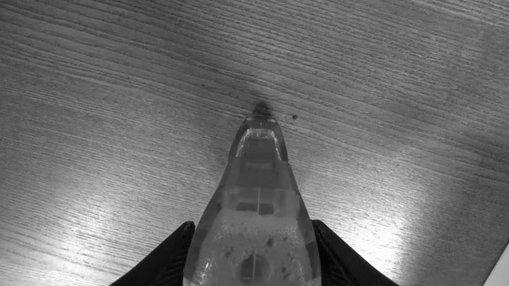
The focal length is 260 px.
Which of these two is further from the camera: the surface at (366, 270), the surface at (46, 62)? The surface at (46, 62).
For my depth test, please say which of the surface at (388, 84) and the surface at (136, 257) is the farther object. The surface at (136, 257).
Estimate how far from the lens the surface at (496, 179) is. ~19.4 cm.
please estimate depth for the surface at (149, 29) ~17.4 cm.
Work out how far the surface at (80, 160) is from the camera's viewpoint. ~19.9 cm.
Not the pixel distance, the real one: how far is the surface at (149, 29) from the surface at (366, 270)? ~18.4 cm.
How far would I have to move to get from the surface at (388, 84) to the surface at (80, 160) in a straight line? ~23.5 cm.
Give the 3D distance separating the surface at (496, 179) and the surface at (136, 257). ~29.5 cm.
